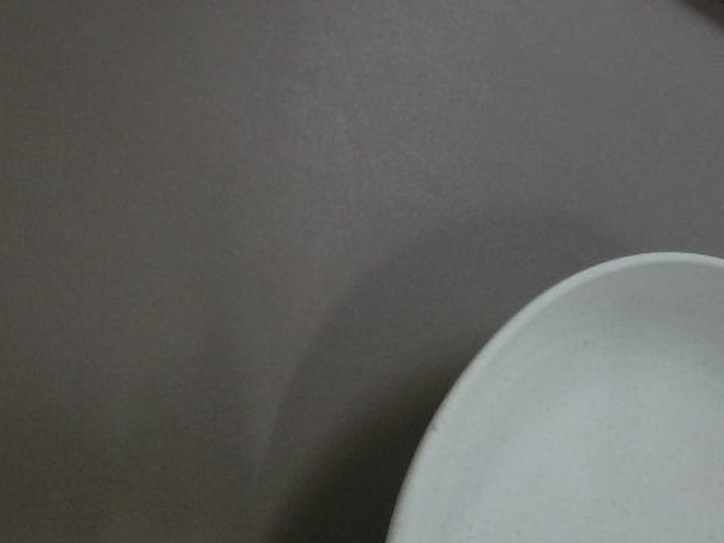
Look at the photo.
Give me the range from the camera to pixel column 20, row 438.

15.0 cm

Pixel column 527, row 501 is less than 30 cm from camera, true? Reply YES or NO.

YES

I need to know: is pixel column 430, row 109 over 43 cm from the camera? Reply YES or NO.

NO

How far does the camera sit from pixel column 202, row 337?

17.3 cm

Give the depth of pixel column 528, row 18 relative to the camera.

25.3 cm

